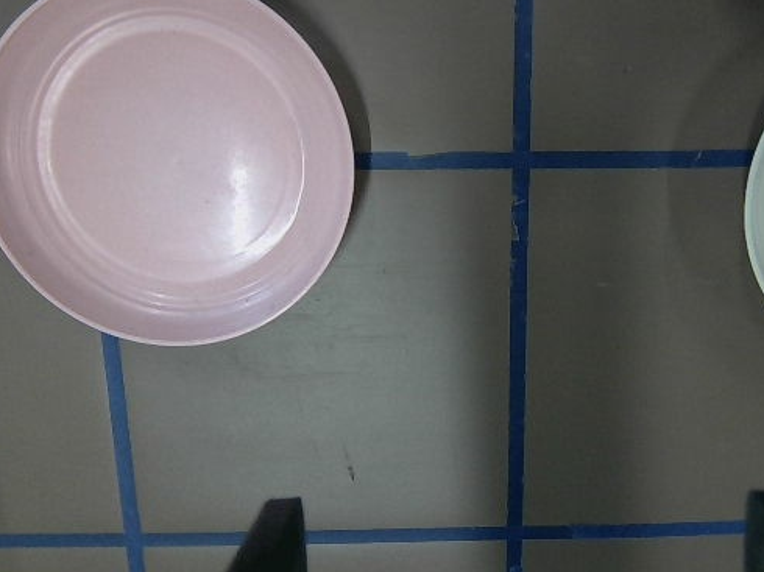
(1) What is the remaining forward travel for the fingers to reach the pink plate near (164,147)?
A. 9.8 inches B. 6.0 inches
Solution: A.
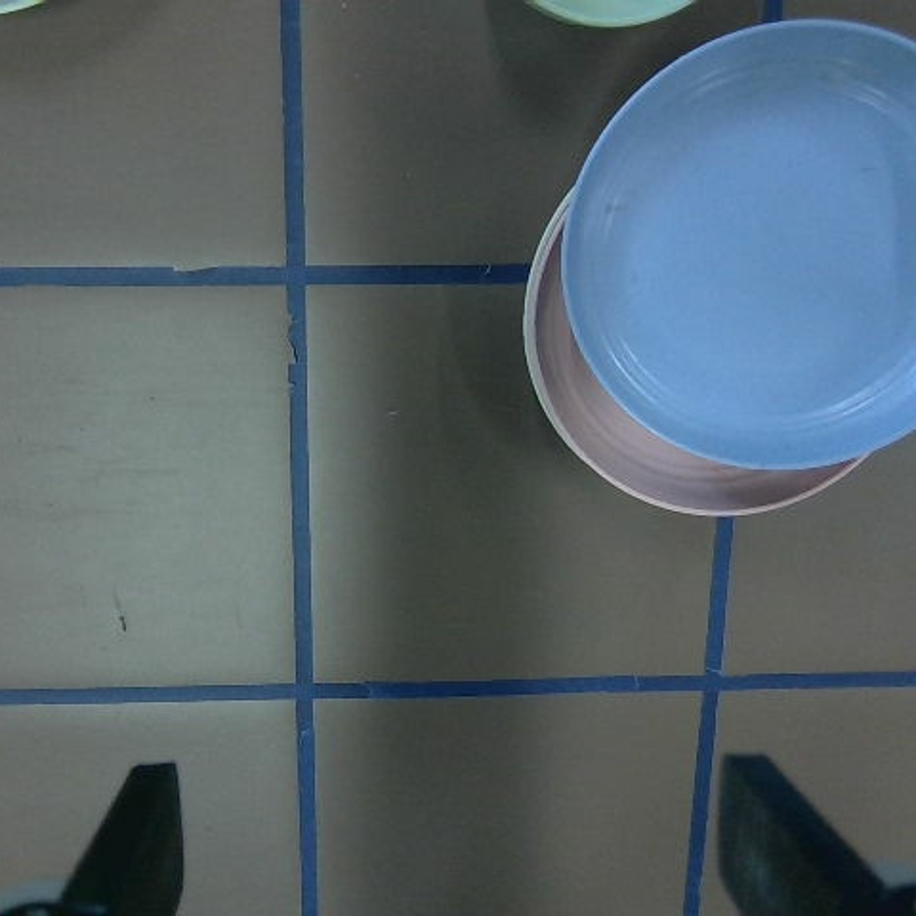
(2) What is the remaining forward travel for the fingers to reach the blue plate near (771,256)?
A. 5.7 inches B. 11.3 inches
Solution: B.
